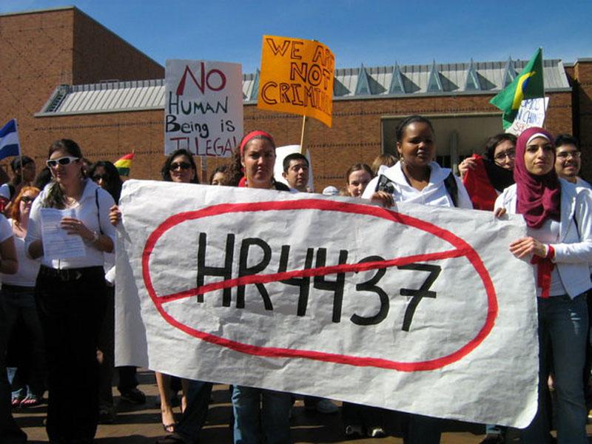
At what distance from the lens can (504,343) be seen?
256 centimetres

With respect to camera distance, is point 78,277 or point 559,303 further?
point 78,277

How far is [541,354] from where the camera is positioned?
113 inches

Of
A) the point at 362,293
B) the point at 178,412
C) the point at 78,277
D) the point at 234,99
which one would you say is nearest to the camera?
the point at 362,293

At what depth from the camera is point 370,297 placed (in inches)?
106

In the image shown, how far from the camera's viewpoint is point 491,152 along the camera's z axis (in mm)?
4180

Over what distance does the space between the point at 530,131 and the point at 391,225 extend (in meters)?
0.95

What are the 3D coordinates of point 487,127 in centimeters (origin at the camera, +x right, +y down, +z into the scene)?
(821, -405, 2403)

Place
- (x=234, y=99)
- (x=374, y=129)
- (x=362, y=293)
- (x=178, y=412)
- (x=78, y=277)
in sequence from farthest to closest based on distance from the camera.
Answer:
(x=374, y=129) → (x=234, y=99) → (x=178, y=412) → (x=78, y=277) → (x=362, y=293)

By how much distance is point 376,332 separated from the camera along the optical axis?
2.65 metres

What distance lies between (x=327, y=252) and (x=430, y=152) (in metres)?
0.74

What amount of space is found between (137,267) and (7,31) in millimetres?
32109

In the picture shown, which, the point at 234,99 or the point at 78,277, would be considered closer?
the point at 78,277

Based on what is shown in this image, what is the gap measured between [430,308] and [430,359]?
23cm

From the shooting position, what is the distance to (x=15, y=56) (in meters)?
29.5

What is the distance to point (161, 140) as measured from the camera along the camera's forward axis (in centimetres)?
2564

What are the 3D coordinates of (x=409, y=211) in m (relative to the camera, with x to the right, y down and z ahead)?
(0.55, -0.05, 2.72)

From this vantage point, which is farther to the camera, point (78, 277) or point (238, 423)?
point (78, 277)

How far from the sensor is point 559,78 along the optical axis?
2352cm

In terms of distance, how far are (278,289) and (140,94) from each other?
25864mm

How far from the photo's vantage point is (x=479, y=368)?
8.41 ft

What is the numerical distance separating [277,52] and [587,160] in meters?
22.0

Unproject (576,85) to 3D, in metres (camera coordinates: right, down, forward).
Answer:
(12.07, -5.87, 24.06)
